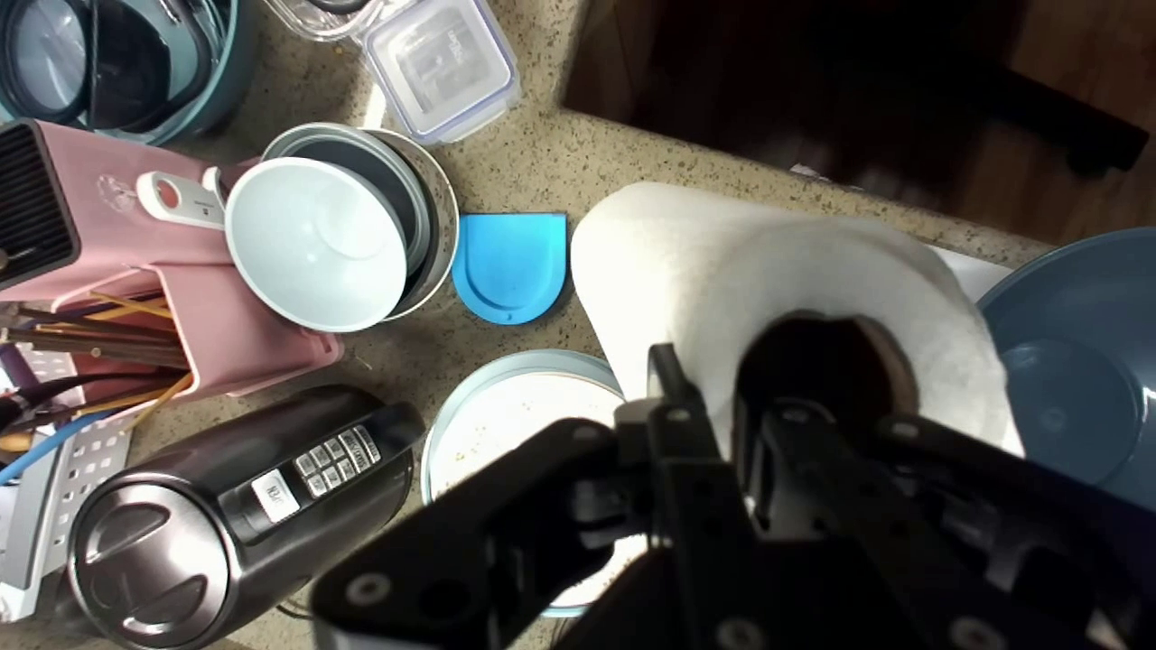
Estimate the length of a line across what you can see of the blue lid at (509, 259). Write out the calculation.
Actual span: about 10.2 cm
Edge pixels: (509, 214), (509, 324)
Span in pixels = 324 - 214 = 110 px
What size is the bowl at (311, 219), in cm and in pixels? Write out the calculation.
Actual span: about 14.7 cm
Edge pixels: (224, 227), (404, 263)
Span in pixels = sqrt((404 - 224)^2 + (263 - 227)^2) = 184 px
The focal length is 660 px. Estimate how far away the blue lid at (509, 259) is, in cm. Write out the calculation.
Depth = focal length * actual span / span in pixels = 660 * 10.2 / 110 = 61.2 cm
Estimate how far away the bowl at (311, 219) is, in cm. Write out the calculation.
Depth = focal length * actual span / span in pixels = 660 * 14.7 / 184 = 52.7 cm
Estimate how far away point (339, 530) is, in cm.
53.6
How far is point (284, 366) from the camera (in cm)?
59.7
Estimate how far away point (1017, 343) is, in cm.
53.7
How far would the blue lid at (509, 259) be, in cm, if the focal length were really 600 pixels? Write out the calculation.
Depth = focal length * actual span / span in pixels = 600 * 10.2 / 110 = 55.6 cm
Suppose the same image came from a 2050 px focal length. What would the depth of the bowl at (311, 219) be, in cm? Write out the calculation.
Depth = focal length * actual span / span in pixels = 2050 * 14.7 / 184 = 163.8 cm
